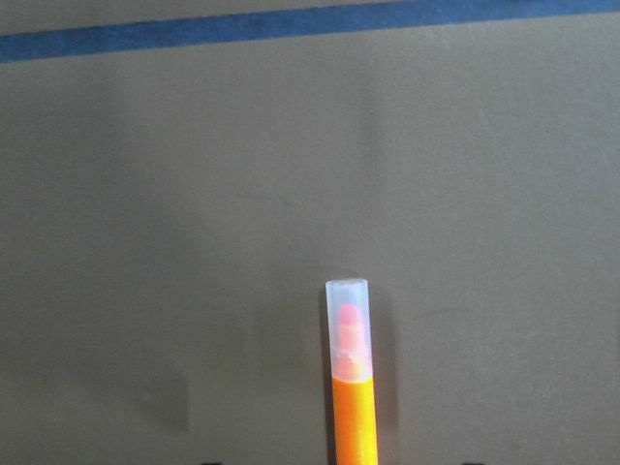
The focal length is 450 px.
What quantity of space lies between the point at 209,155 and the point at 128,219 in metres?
0.040

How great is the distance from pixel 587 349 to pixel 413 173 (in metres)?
0.099

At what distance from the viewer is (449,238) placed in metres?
0.176

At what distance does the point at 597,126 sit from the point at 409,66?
77 millimetres

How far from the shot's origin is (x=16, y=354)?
0.175m

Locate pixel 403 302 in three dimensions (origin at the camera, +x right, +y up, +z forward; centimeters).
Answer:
(3.6, -2.7, 17.7)

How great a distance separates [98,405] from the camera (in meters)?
0.176

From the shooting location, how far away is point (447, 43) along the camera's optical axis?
173 mm

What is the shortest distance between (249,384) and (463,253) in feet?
0.323

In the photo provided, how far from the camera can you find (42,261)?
17.3 centimetres

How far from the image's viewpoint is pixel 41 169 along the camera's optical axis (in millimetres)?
172

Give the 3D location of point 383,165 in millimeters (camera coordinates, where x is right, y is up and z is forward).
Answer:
(28, 27, 174)

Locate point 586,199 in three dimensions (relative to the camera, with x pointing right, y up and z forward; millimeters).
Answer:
(108, 14, 176)

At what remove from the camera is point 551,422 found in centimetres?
18.0

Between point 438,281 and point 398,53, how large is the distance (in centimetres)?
8.9

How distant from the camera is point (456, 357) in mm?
178

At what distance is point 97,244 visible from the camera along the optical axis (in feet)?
0.570

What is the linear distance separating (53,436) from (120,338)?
4.7 centimetres
